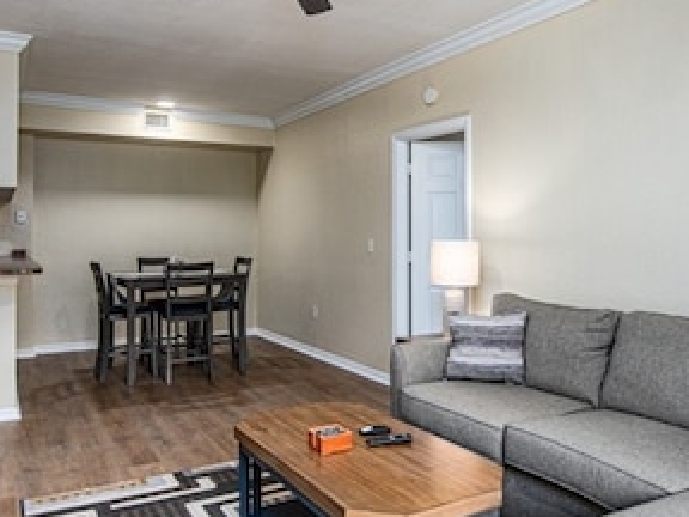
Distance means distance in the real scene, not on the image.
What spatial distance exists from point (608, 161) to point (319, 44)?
7.24 feet

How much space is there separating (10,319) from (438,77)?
11.1ft

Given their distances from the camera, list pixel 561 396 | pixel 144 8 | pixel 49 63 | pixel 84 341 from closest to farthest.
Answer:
pixel 561 396, pixel 144 8, pixel 49 63, pixel 84 341

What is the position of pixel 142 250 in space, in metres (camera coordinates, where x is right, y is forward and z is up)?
(-2.30, 7.45, 0.12)

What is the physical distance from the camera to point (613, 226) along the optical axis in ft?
10.8

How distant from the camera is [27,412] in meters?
4.66

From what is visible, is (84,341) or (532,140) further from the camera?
(84,341)

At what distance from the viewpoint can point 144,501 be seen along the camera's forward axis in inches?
123

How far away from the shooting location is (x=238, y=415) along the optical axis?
4.55 m

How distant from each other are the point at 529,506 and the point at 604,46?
232 centimetres

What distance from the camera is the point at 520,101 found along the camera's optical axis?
3.83 m

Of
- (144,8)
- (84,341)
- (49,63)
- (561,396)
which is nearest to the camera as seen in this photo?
(561,396)

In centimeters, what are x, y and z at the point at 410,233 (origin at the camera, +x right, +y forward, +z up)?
(55, 516, 22)

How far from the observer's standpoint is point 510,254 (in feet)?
13.0

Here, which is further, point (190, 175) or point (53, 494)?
point (190, 175)

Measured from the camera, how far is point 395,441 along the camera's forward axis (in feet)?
8.08

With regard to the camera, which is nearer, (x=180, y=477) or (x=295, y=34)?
(x=180, y=477)

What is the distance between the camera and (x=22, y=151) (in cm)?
648

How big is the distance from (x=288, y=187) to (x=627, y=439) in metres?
5.14

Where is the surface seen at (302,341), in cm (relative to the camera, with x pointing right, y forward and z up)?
(-42, 678, -84)

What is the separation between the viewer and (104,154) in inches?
283

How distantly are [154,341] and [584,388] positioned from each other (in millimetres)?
3773

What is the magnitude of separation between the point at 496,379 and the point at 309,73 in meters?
3.12
